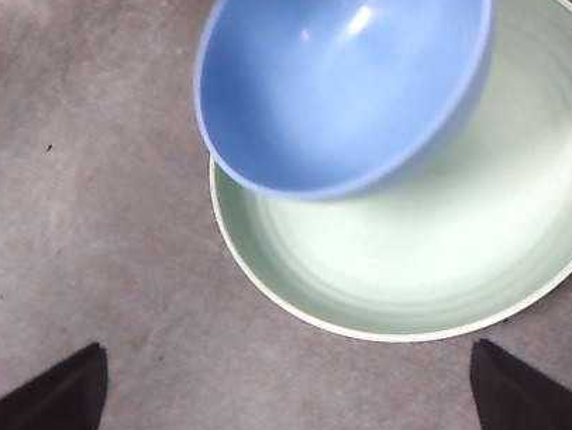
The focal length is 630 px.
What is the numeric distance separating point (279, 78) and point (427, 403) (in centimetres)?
16.7

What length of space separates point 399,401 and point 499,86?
163mm

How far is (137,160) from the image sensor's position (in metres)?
0.38

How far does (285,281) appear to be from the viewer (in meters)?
0.31

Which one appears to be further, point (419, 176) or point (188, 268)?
point (188, 268)

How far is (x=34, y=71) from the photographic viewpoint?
43.7 cm

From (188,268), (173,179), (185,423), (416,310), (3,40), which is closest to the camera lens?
(416,310)

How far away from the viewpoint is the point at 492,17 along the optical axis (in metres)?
0.23

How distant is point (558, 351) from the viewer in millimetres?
274

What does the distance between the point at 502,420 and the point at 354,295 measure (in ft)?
0.65

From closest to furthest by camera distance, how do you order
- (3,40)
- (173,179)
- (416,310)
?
(416,310) → (173,179) → (3,40)

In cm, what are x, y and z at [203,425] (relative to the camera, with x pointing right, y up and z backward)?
(-4.0, -10.3, -31.2)

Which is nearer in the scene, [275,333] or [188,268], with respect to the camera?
[275,333]

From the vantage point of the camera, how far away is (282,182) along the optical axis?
282 mm

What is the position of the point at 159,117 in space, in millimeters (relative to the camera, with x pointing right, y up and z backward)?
(-77, 59, -387)

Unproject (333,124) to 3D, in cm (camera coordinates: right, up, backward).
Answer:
(2.2, 4.3, -30.1)

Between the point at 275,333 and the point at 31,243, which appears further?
the point at 31,243

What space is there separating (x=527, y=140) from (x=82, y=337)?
0.836 feet

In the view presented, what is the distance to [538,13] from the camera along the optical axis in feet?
1.02

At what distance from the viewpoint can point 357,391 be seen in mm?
294

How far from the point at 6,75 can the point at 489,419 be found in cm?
42.6

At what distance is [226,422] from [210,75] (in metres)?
0.17

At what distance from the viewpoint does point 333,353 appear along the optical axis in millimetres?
304
